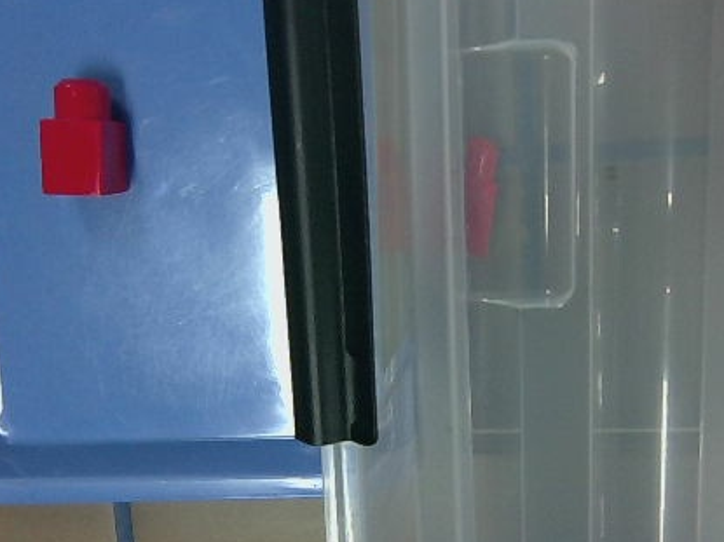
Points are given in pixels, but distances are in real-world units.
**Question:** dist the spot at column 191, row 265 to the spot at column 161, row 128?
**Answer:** 72 mm

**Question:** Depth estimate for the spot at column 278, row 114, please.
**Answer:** 241 mm

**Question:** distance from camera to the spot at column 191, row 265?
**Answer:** 433 mm

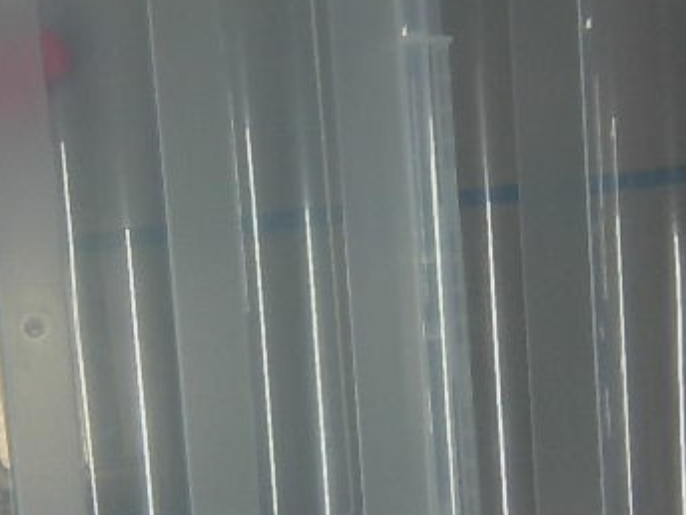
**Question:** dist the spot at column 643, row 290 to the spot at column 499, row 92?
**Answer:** 134 mm

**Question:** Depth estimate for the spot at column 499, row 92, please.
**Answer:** 490 mm

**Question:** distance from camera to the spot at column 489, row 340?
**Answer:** 510 mm

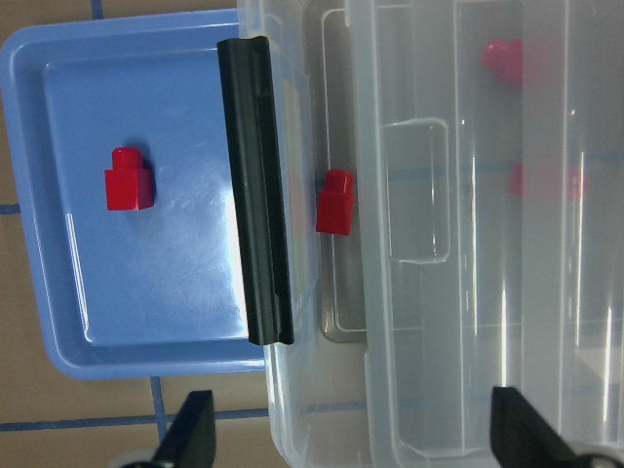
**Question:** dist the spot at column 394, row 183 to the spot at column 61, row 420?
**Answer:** 417 mm

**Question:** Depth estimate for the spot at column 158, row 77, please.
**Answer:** 408 mm

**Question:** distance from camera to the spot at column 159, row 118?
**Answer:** 414 mm

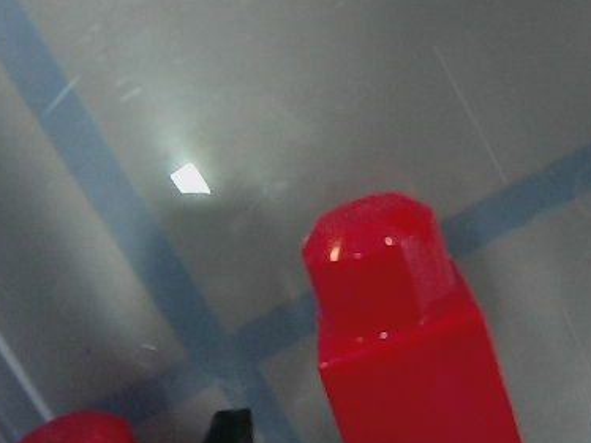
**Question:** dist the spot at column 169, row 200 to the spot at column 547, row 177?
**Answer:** 80 mm

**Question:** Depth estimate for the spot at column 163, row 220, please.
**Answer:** 156 mm

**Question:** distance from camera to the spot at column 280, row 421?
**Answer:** 167 mm

